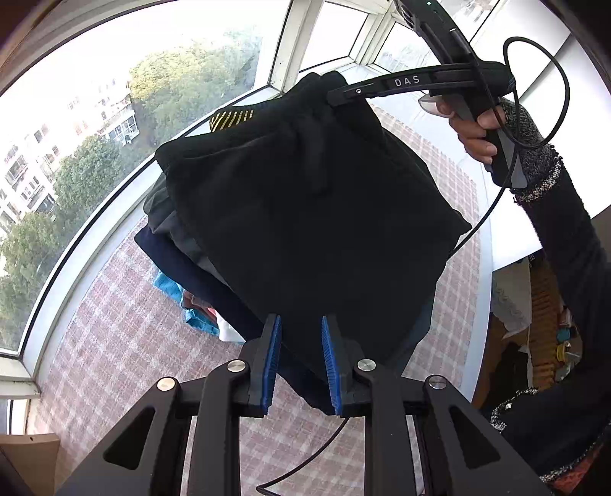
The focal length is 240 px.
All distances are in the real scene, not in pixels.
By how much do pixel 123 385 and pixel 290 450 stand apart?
22.2cm

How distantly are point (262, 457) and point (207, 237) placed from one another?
0.269m

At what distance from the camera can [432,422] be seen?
0.162 ft

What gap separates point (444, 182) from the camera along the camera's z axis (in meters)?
0.550

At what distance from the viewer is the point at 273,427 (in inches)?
9.04

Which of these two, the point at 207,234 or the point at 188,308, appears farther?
the point at 188,308

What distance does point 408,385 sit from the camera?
68 mm

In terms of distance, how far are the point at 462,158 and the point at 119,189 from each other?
1.025 metres

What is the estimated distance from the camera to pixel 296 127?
0.569 ft

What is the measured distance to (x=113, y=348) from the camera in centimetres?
20.7

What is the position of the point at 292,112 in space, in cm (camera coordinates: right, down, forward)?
(-0.8, -12.6, 17.3)

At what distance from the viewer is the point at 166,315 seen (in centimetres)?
24.7

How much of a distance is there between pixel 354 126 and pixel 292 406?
1.034 feet

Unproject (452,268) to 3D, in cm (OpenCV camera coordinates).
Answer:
(31.9, 2.0, 42.4)

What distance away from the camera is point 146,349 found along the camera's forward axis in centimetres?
22.3

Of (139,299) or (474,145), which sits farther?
(139,299)

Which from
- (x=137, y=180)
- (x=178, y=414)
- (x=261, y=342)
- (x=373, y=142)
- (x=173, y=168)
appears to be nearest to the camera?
(x=178, y=414)
